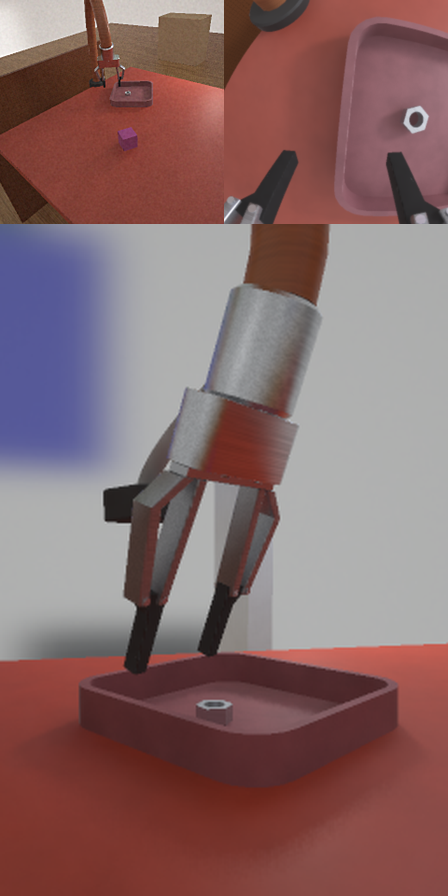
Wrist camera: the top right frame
(1) tool tip to the tray, distance please
Solution: 10.5 centimeters
(2) Quick one: lateral offset from the jaws to the nut?
Solution: Right: 8.1 centimeters
(3) how far is the nut in front of gripper along the direction its pointing
Solution: 5.9 centimeters
